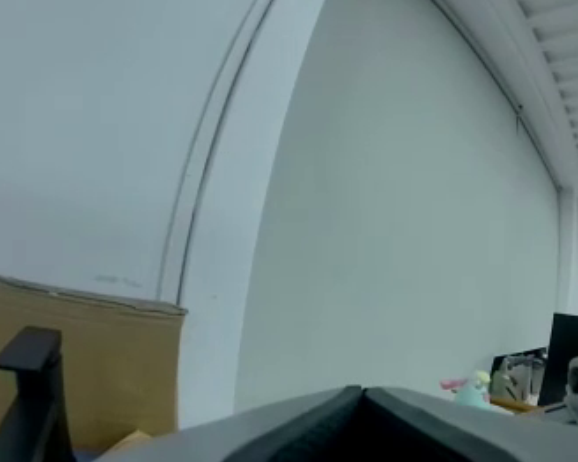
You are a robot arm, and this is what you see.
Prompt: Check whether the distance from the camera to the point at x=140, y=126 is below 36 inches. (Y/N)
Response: Y

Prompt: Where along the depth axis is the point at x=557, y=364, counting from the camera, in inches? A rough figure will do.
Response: 36 inches

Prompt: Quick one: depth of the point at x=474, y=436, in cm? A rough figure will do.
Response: 5 centimetres

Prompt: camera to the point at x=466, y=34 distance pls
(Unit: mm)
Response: 1221 millimetres

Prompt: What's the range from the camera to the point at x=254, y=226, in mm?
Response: 427 millimetres

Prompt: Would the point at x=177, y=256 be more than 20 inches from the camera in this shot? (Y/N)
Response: N

